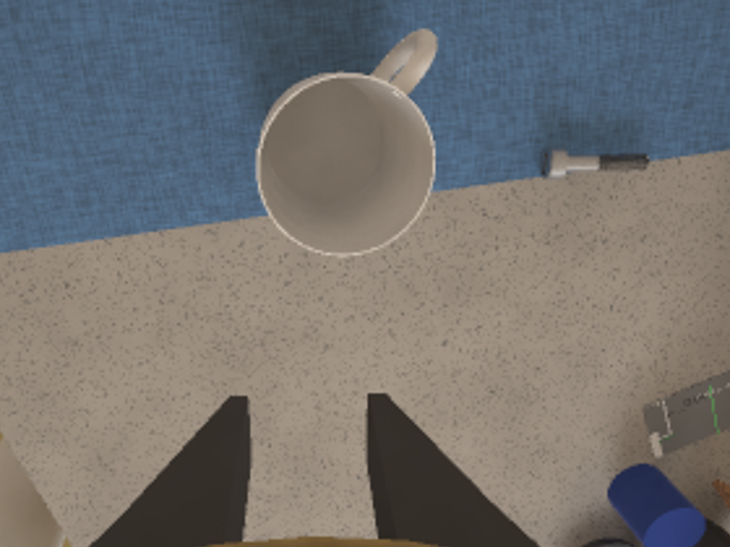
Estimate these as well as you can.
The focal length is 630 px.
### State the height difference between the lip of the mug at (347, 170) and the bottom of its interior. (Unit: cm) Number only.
8.1

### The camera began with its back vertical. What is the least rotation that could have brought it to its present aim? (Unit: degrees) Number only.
67

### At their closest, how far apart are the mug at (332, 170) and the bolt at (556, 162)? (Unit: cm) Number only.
9.4

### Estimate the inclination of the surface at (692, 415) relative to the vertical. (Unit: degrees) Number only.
90

